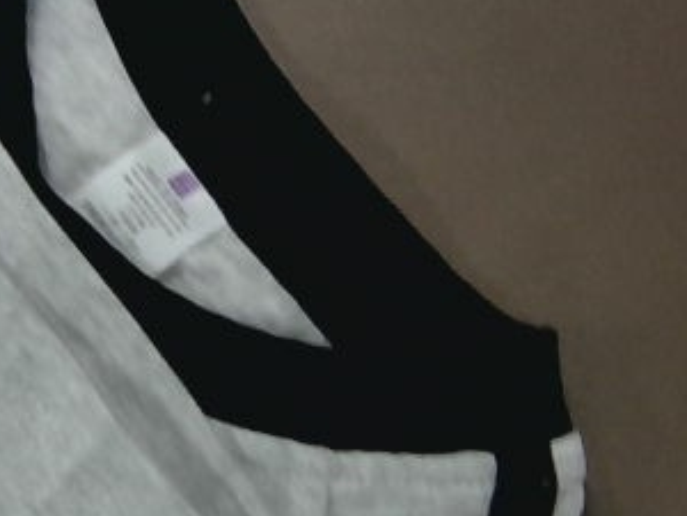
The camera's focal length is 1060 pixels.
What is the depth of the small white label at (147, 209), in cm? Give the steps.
Physical size ≈ 2.6 cm
Opposite edges: (112, 161), (182, 255)
Size in pixels = √((182 − 112)² + (255 − 161)²) = 117 px
Distance = focal length × physical size ÷ size in pixels = 1060 × 2.6 ÷ 117 = 23.6 cm
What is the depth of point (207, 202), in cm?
22.7
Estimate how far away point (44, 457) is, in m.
0.218
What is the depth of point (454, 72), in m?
0.226
